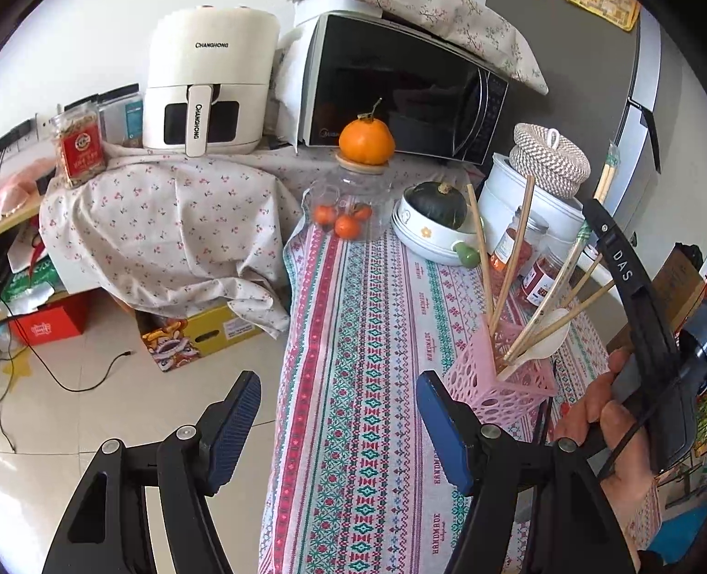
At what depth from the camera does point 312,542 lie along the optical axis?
15.3 cm

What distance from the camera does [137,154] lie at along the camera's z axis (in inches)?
13.73

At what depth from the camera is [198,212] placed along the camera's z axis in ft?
1.341

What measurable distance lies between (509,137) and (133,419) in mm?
1230

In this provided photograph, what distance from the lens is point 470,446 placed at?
0.221ft

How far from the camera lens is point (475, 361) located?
0.763ft

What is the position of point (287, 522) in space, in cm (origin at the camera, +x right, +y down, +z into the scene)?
(-5.1, 18.9, 16.4)

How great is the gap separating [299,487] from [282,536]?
49 mm

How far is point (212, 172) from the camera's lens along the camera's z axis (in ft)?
1.315

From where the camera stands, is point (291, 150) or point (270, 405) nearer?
point (291, 150)

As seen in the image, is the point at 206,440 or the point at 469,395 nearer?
the point at 206,440

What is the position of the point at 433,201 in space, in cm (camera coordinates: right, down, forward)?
(12.9, -13.7, 42.6)

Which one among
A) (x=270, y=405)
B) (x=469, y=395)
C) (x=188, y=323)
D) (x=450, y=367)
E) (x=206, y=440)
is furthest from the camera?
(x=270, y=405)

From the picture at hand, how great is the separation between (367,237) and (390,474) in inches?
14.33

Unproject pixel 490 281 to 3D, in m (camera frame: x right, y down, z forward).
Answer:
(0.114, -0.006, 0.217)

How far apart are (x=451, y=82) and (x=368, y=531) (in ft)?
2.308

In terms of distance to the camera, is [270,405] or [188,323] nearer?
[188,323]

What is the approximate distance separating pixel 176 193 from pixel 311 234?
0.798 feet

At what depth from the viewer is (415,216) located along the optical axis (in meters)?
0.425

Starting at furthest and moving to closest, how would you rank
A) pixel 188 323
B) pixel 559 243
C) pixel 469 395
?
pixel 188 323 → pixel 559 243 → pixel 469 395

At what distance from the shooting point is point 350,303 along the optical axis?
360 millimetres

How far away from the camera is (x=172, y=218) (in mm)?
391

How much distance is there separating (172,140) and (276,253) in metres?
0.298
